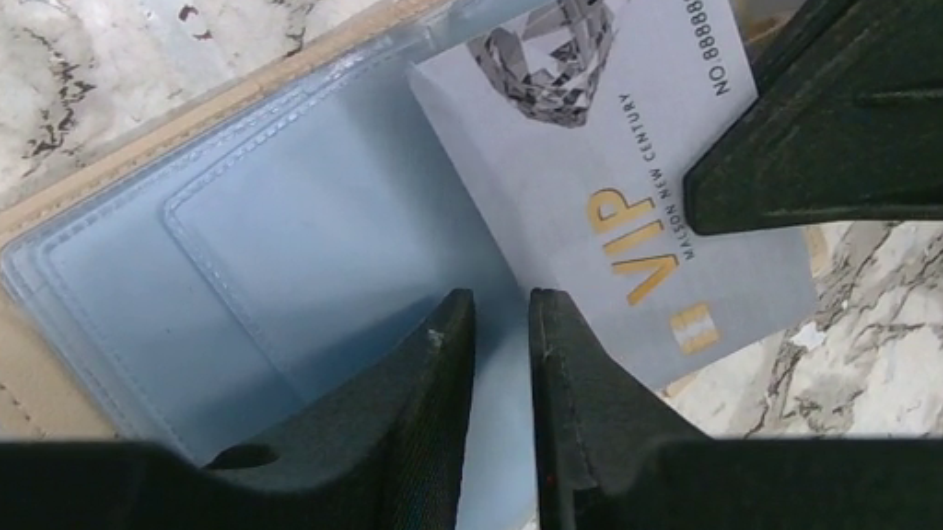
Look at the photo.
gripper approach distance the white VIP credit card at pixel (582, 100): 2.1 cm
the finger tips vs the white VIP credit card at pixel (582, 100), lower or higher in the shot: lower
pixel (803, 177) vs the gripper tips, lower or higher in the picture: higher
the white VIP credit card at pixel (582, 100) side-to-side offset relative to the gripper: right: 1.5 cm
